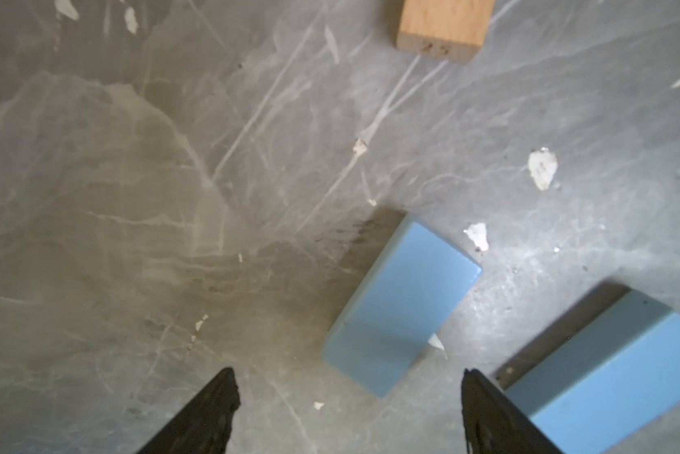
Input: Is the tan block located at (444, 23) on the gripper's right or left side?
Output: Looks like right.
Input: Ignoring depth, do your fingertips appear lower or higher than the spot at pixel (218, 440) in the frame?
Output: In the frame, the fingertips appear higher than the spot at pixel (218, 440).
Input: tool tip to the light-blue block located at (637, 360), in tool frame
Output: 9.8 cm right, 1.1 cm up and 0.1 cm forward, gripper frame.
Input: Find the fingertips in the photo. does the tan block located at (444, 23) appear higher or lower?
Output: The tan block located at (444, 23) is higher in the photo.
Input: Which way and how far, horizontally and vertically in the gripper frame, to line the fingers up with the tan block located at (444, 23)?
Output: The sideways and vertical offset from the gripper's axis to the tan block located at (444, 23) is 2.9 cm right and 10.2 cm up.
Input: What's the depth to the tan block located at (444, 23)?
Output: It's 7.8 cm away.
